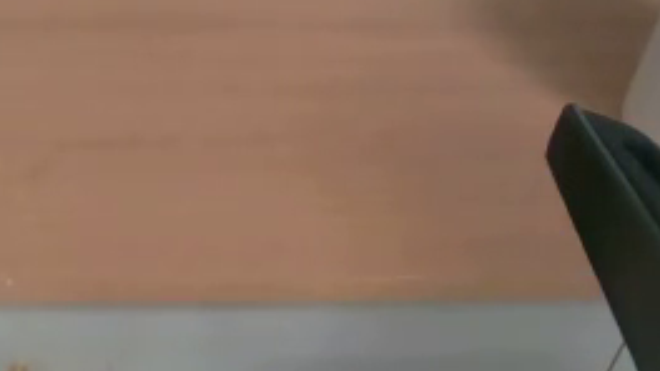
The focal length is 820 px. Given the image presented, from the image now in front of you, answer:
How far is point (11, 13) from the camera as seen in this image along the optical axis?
57.1 cm

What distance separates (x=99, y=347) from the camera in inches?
16.98

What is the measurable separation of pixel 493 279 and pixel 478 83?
0.564 feet

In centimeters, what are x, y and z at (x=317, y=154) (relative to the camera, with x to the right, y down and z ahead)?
(-1.0, -1.9, 47.7)

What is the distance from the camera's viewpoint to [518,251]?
434 mm

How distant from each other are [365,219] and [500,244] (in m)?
0.069

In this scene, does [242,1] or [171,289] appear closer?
[171,289]

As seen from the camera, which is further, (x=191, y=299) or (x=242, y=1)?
(x=242, y=1)

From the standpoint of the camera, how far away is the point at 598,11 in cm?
63.8

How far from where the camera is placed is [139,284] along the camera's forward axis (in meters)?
0.388

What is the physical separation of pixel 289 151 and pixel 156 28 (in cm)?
16.6

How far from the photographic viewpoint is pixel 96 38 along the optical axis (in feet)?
1.814

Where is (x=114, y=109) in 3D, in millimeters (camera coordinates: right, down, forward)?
(-135, -48, 494)

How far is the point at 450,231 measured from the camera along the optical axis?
439 mm

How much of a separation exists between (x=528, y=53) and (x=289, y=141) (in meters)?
0.195

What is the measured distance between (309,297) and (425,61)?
0.742 ft

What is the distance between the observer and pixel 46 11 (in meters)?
0.578

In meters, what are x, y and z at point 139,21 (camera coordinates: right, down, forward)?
(-0.140, -0.121, 0.578)

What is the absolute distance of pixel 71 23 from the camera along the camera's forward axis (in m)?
0.568

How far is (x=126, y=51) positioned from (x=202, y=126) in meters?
0.101
